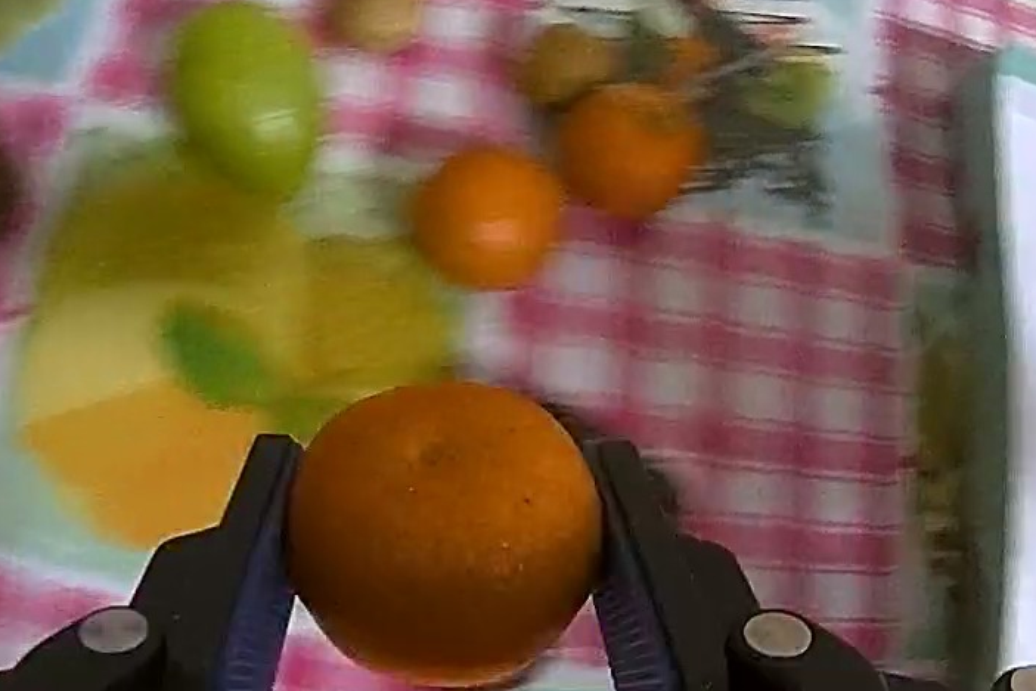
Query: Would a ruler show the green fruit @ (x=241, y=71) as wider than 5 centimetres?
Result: no
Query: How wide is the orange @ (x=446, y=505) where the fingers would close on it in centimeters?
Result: 3.7 centimetres
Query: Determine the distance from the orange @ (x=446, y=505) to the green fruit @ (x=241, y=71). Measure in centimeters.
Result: 14.0 centimetres
